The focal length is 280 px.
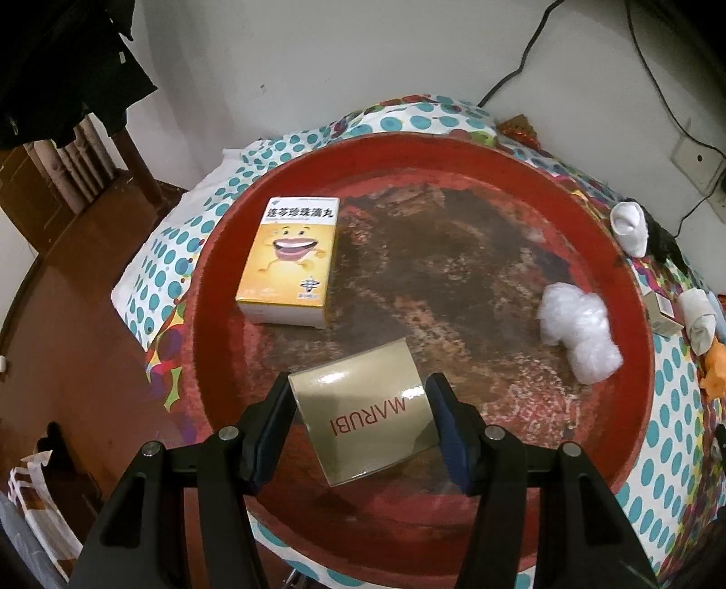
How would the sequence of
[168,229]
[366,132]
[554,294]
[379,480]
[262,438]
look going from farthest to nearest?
1. [168,229]
2. [366,132]
3. [554,294]
4. [379,480]
5. [262,438]

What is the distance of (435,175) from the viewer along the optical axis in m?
0.241

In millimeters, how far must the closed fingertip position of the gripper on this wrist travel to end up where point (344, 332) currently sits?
44

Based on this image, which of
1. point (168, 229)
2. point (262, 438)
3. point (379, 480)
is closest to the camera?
point (262, 438)

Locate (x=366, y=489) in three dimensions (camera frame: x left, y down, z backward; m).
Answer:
(-0.002, 0.096, -0.125)

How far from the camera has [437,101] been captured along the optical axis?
0.935 feet

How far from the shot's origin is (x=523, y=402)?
0.475 ft

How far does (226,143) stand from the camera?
25.39 inches

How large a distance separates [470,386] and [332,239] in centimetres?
12.0

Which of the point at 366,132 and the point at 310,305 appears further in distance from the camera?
the point at 366,132

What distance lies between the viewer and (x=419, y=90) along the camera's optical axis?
0.326 meters

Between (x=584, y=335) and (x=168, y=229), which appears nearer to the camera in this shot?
(x=584, y=335)

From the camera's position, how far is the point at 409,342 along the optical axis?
165 millimetres

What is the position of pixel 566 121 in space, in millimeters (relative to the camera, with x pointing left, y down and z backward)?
(-281, -257, -239)

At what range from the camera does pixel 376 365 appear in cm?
9.7

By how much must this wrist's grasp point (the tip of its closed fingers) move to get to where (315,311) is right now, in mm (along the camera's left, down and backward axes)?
(24, -33, -17)

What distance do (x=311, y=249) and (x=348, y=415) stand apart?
103mm

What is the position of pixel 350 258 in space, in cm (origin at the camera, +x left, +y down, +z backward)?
(0.8, -3.5, -19.4)

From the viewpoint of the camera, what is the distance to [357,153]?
0.220m

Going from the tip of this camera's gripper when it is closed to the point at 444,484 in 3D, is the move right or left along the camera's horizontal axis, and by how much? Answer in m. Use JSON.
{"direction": "right", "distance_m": 0.045}

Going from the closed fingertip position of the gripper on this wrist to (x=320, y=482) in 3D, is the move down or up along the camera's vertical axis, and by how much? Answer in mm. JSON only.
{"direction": "down", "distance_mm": 58}

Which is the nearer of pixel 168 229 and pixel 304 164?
pixel 304 164

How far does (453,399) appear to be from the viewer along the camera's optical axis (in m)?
0.090

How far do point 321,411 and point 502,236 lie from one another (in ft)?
0.656

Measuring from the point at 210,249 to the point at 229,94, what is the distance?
63.0cm

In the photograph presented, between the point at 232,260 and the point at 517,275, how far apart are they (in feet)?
0.673

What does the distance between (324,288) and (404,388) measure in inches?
2.96
